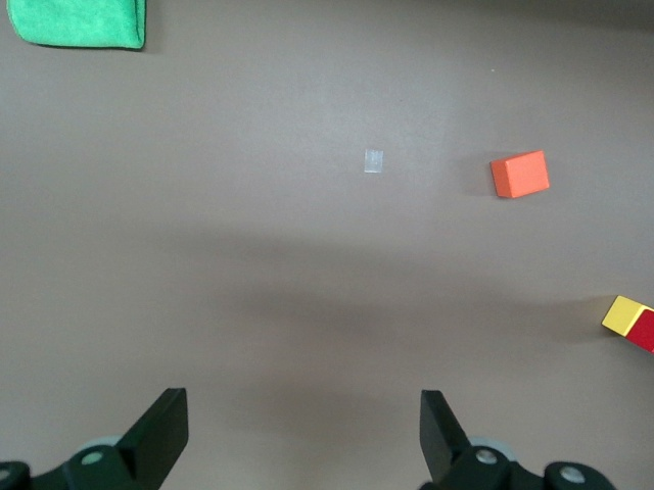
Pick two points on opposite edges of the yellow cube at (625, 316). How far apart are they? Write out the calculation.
Physical size: about 4.9 cm
Edges: (617, 332), (635, 301)
Size in the image = sqrt((635 - 617)^2 + (332 - 301)^2) = 36 px
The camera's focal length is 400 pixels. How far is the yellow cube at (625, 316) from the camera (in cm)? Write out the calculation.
Depth = focal length * physical size / size in the image = 400 * 4.9 / 36 = 54.4 cm
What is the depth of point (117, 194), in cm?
54.5
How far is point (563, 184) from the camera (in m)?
0.54
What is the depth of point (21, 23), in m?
0.48
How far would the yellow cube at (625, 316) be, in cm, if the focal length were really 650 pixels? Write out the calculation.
Depth = focal length * physical size / size in the image = 650 * 4.9 / 36 = 88.5 cm
